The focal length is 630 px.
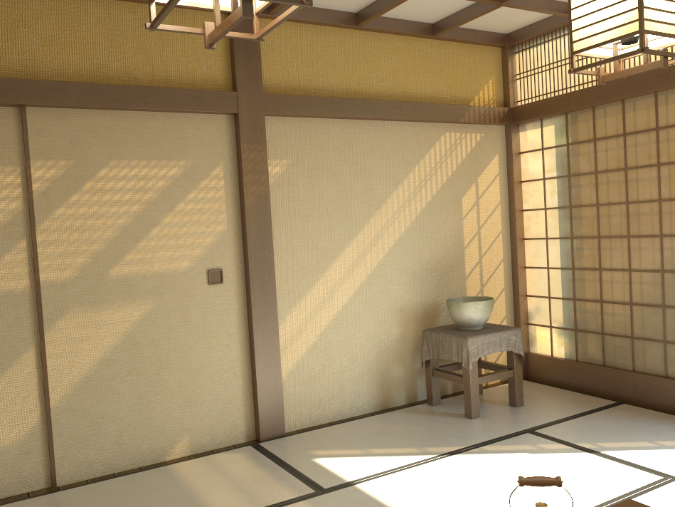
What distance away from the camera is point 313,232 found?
4572 millimetres

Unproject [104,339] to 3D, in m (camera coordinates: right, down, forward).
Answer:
(-1.43, 0.52, 3.86)

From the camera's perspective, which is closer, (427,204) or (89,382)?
(89,382)

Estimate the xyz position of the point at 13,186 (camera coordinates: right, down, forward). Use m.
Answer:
(-1.86, -0.39, 3.63)

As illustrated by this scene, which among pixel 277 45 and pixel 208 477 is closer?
pixel 208 477

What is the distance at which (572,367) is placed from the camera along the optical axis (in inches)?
202

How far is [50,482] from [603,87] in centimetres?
457

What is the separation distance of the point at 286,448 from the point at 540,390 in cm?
222

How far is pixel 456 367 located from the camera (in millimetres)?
4996

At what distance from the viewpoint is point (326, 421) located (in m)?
4.63

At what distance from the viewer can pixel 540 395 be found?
498 centimetres

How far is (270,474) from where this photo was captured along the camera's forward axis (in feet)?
12.1

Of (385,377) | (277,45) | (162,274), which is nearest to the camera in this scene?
(162,274)

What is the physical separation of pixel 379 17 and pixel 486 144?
1426 mm

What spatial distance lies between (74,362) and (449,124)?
3346mm

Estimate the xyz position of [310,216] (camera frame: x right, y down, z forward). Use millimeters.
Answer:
(-196, -265, 4562)

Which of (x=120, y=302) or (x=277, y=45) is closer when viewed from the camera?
(x=120, y=302)

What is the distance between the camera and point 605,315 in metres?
4.88

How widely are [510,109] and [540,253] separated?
1265 mm

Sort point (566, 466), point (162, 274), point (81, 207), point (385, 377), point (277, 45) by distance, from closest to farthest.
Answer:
point (566, 466)
point (81, 207)
point (162, 274)
point (277, 45)
point (385, 377)

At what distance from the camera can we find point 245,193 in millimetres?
4229

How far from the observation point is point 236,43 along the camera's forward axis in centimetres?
419

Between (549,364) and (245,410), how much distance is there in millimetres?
2628
